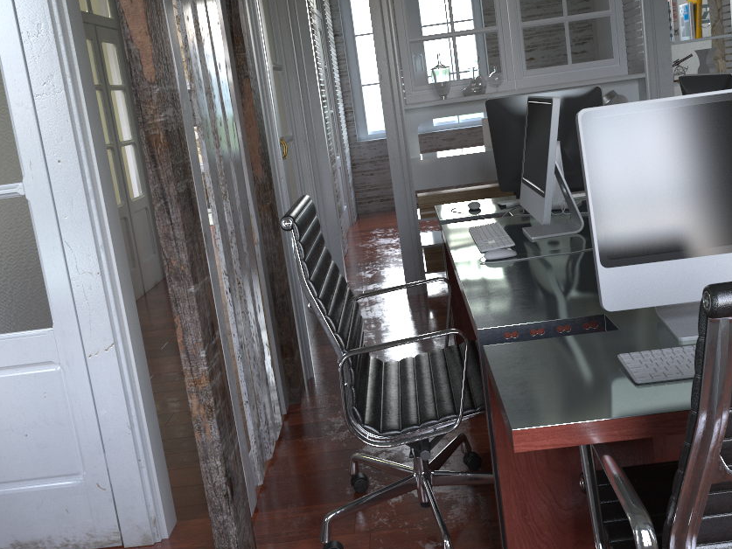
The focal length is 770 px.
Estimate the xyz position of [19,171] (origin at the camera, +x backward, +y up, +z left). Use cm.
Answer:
(-228, 30, 102)

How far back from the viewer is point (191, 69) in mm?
2442

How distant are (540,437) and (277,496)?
1614mm

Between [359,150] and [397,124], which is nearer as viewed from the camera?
[397,124]

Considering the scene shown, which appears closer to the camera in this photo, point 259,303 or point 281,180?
point 259,303

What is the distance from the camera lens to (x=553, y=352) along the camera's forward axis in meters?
1.60

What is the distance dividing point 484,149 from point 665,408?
3818 mm

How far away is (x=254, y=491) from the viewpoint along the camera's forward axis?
8.69 ft

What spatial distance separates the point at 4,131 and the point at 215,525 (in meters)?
1.29

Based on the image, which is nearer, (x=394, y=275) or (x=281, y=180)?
(x=281, y=180)

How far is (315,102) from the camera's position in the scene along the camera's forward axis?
15.6 ft

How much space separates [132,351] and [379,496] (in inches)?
34.0

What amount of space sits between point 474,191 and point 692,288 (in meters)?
3.35

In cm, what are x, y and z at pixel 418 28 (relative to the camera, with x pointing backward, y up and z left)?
(-496, 161, -34)

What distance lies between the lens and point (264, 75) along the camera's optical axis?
3.46 metres

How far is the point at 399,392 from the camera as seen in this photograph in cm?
232

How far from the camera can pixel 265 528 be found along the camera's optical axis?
8.29ft

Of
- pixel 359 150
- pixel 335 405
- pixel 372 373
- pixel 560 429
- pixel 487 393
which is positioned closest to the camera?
pixel 560 429

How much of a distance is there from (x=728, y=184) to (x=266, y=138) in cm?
222

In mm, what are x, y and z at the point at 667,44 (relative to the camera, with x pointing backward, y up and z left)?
(-4584, 1395, -1830)

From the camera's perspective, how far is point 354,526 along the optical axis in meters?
2.46

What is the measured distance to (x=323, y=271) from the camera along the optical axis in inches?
87.5

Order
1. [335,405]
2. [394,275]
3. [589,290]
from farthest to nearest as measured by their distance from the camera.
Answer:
1. [394,275]
2. [335,405]
3. [589,290]
